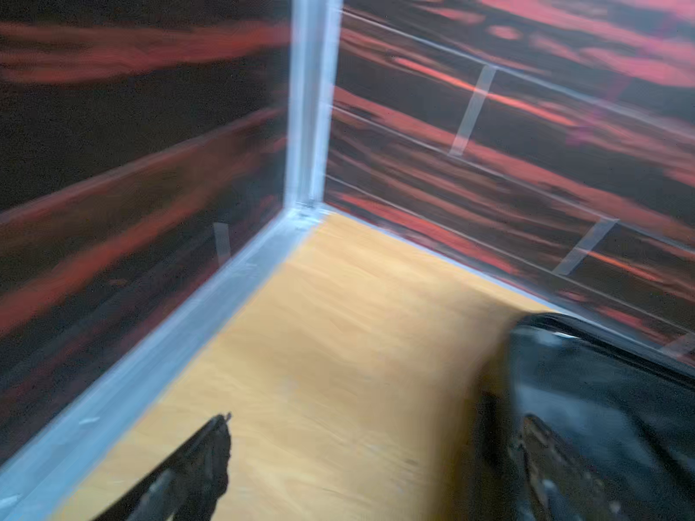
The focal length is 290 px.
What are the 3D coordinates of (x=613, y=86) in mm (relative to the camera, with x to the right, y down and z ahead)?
(294, -181, 307)

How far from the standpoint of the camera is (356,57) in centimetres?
39.7

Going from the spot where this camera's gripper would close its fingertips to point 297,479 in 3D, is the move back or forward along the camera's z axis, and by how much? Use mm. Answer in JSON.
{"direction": "forward", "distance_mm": 155}

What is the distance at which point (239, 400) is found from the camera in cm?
28.5

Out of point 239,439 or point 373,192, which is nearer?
point 239,439

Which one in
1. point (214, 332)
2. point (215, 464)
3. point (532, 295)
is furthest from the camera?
point (532, 295)

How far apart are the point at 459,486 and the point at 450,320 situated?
0.186 meters

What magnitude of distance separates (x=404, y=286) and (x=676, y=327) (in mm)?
419

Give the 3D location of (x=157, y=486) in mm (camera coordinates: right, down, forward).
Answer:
(-41, 46, 66)

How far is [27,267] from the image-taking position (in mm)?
209

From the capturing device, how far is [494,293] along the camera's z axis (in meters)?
0.464

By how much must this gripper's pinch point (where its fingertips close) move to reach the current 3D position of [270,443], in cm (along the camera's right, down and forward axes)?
(-7.3, 10.3, 17.0)

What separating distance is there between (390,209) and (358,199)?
0.060 m

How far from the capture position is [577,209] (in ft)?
1.279

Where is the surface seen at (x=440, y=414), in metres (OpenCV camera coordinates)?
(0.101, 0.156, 0.311)

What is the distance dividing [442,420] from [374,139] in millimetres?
370

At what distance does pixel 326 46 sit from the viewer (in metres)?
0.397

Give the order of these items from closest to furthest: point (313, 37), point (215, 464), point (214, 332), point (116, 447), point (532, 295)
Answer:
point (215, 464) < point (116, 447) < point (214, 332) < point (313, 37) < point (532, 295)

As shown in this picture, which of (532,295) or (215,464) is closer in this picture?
(215,464)

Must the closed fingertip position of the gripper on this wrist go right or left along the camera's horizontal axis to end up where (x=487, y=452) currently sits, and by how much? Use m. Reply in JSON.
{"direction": "right", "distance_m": 0.137}

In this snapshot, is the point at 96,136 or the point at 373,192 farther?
the point at 373,192

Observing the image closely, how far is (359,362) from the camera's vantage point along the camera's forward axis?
334 mm

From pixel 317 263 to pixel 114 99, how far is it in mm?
273

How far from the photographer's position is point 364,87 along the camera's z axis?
1.363 feet

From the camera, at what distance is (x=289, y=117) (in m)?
0.437

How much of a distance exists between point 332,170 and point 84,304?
1.205ft

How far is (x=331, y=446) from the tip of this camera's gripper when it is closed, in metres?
0.209
